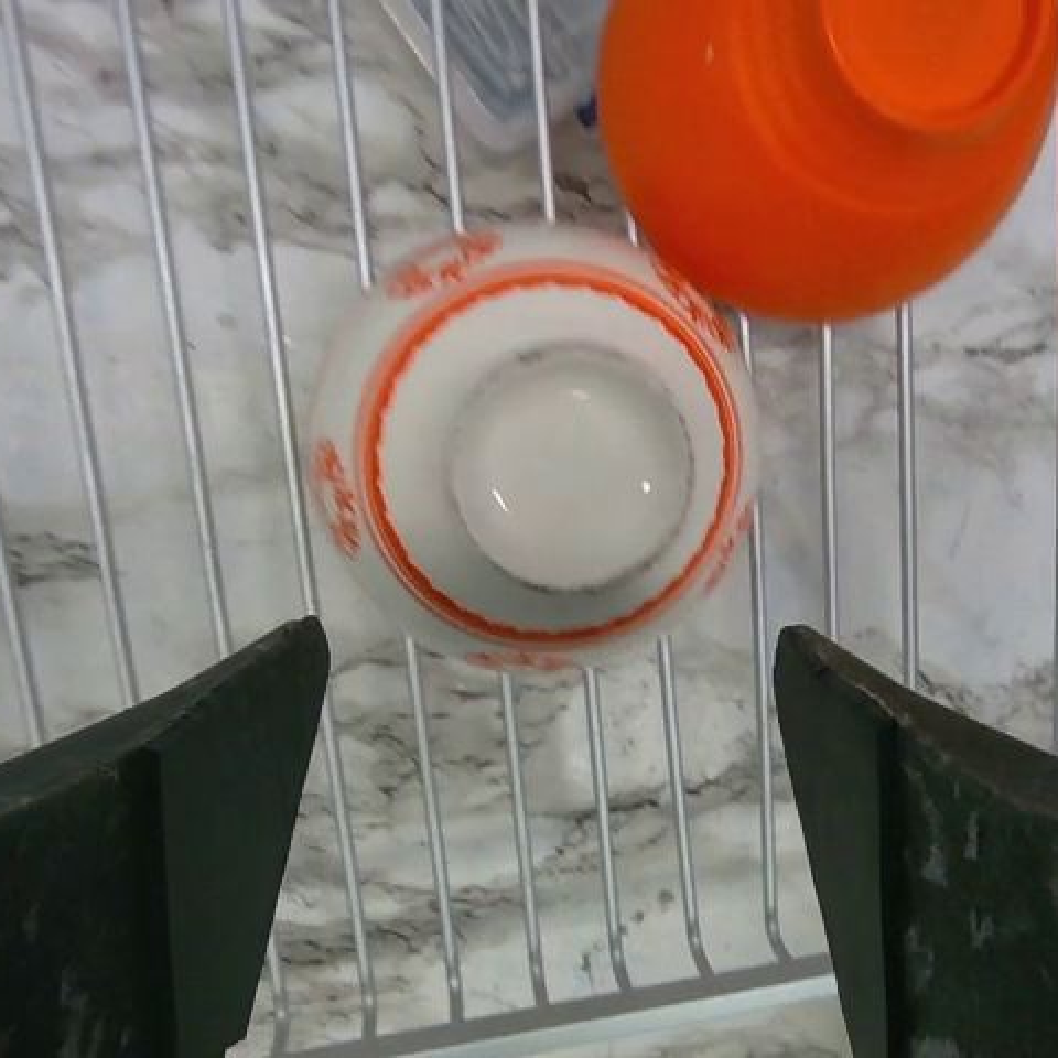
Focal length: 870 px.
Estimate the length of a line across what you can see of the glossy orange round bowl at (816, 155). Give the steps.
Actual size: about 9.6 cm
Edge pixels: (609, 160), (1034, 160)
Size in pixels = 1034 - 609 = 425 px
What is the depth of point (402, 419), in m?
0.169
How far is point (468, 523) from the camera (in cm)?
16.5
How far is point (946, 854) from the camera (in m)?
0.078
